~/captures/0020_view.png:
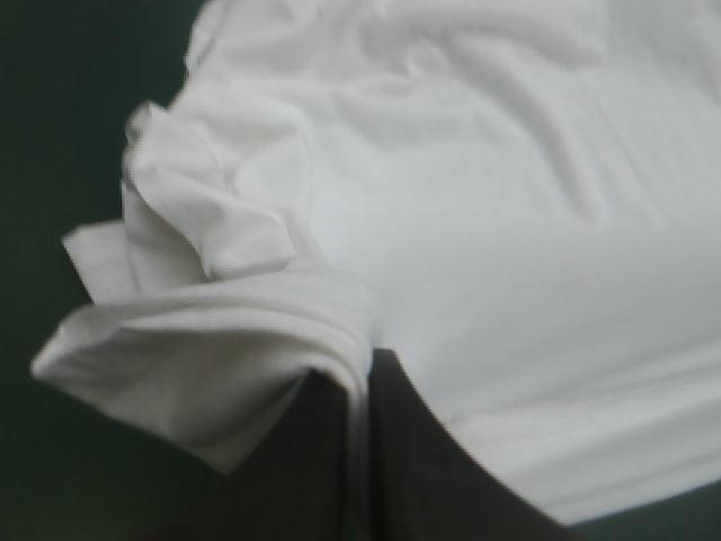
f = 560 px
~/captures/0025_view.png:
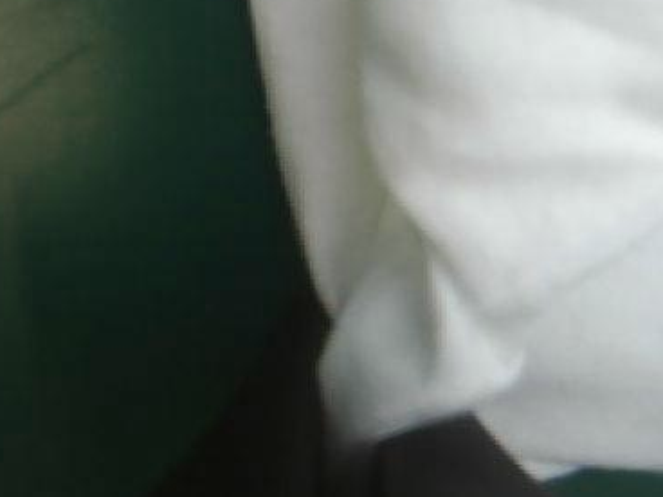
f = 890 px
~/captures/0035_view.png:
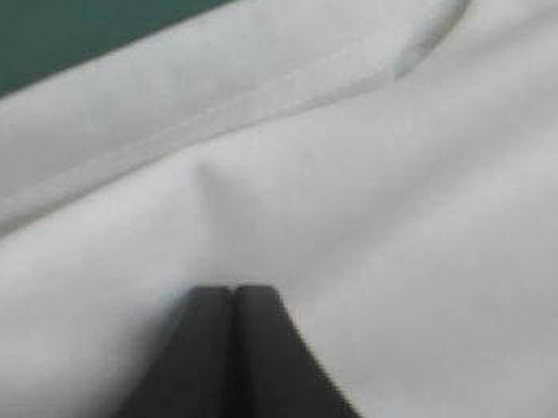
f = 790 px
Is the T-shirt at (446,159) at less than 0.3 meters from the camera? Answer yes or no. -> Yes.
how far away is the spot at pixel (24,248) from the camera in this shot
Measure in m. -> ~0.110 meters.
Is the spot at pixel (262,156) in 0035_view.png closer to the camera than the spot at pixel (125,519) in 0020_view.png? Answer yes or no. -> Yes.
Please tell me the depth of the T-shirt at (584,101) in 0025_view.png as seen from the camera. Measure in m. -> ~0.100 meters.
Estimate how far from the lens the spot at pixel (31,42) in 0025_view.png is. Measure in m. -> ~0.107 meters.
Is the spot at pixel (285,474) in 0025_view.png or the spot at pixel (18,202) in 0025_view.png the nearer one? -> The spot at pixel (285,474) in 0025_view.png.
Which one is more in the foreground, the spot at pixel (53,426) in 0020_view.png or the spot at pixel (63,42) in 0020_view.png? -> The spot at pixel (53,426) in 0020_view.png.
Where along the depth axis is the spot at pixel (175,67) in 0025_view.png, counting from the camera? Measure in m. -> ~0.107 meters.
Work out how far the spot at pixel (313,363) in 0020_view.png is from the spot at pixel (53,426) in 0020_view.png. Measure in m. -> ~0.237 meters.
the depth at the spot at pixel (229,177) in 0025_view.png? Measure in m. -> ~0.111 meters.
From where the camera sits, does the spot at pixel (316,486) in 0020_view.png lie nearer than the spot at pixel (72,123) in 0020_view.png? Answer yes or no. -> Yes.
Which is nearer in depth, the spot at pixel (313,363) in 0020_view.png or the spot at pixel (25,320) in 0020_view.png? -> The spot at pixel (313,363) in 0020_view.png.
